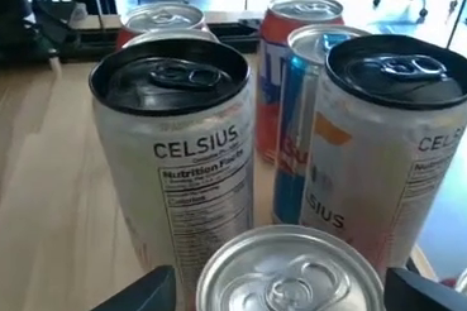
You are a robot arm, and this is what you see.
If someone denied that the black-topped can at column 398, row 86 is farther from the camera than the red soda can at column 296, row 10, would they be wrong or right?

Right

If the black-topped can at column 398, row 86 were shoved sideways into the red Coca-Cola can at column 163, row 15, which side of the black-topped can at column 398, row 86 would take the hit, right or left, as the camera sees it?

Left

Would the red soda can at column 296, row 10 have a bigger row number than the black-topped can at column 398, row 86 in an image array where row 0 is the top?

No

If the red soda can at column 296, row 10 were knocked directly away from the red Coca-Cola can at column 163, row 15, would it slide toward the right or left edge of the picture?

Right

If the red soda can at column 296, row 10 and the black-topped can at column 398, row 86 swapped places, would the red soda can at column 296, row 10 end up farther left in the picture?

No

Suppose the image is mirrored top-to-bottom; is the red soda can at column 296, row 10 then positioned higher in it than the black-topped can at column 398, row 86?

No

